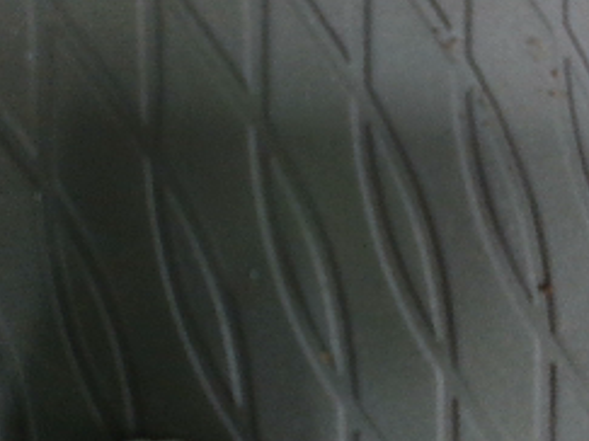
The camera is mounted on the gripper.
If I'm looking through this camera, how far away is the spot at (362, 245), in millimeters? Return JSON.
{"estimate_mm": 70}
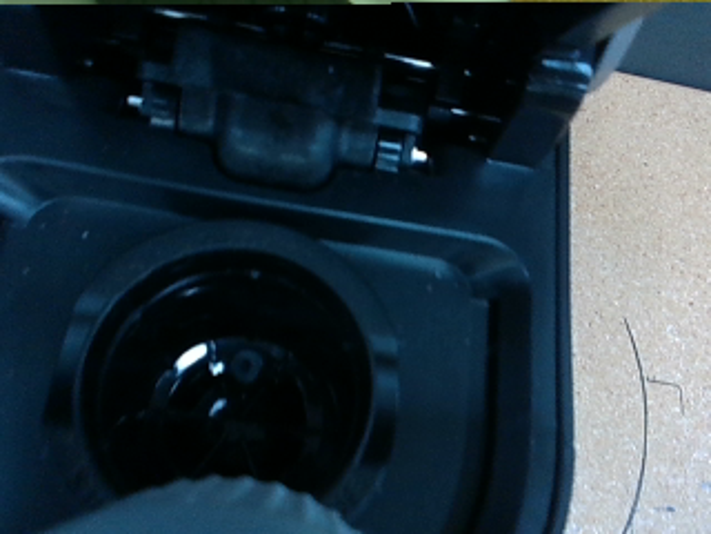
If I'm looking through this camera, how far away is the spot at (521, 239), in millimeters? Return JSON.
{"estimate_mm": 133}
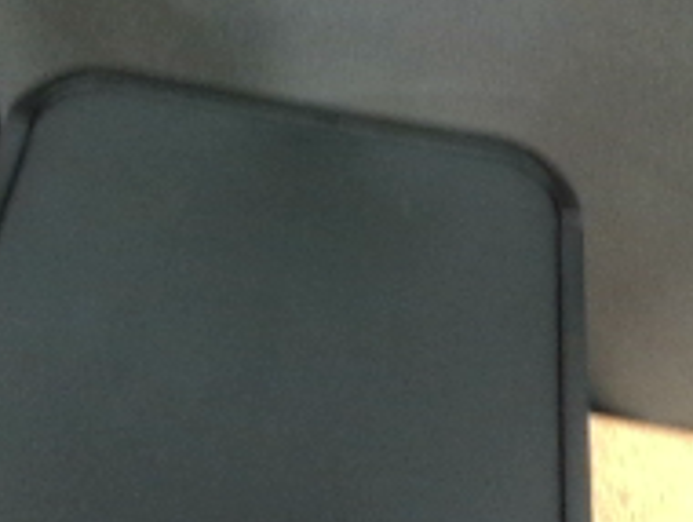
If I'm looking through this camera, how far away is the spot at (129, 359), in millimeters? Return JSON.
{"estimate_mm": 199}
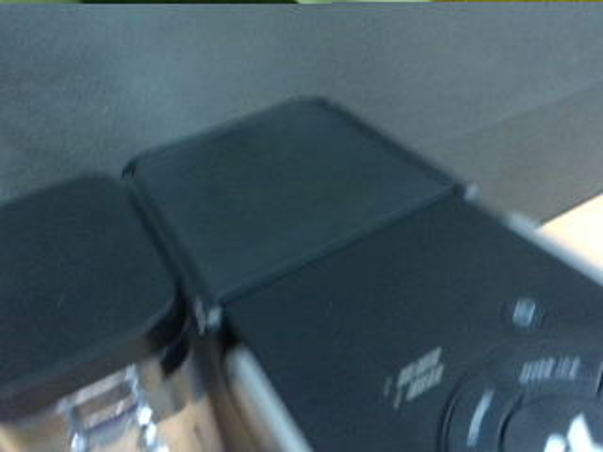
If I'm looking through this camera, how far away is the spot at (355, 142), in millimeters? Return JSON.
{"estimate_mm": 283}
